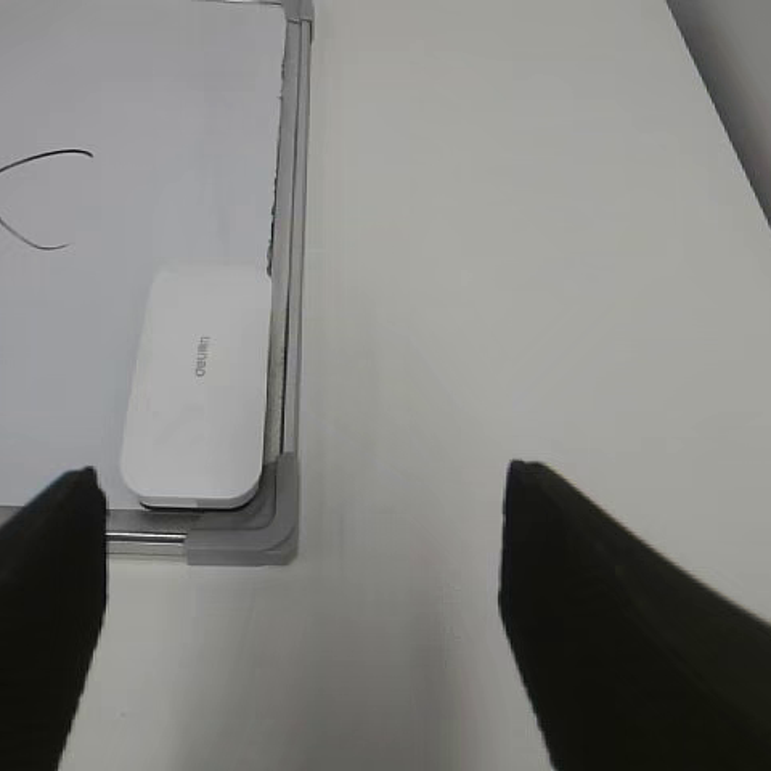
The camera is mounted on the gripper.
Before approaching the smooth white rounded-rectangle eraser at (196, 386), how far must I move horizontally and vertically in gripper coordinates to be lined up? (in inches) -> 1.8 inches to the left and 3.5 inches down.
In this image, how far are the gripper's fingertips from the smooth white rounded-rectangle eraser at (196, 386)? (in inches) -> 9.6 inches.
